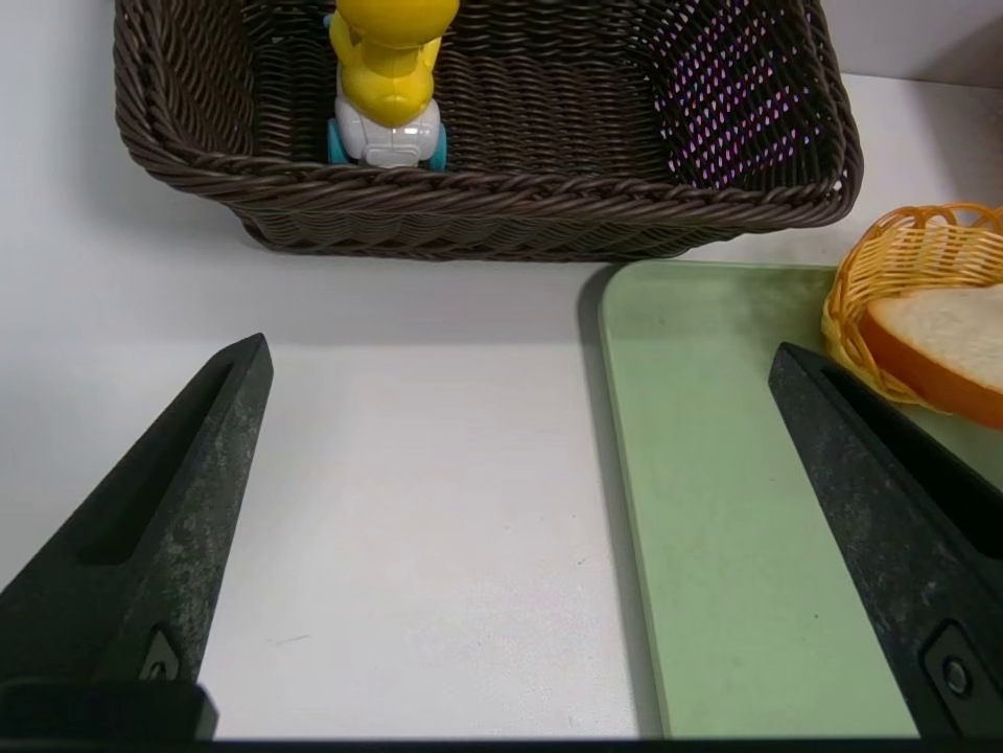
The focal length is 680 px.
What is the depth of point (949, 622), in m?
0.076
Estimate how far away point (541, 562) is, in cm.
29.8
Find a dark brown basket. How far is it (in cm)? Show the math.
Location: (531, 199)
Endpoints: (119, 131), (857, 131)
Apparent size = 857 − 119 = 738 px
True size ≈ 29.4 cm
Distance = focal length × true size ÷ apparent size = 680 × 29.4 ÷ 738 = 27.1 cm
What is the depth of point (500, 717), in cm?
27.1
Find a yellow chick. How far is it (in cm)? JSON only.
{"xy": [390, 84], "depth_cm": 29.7}
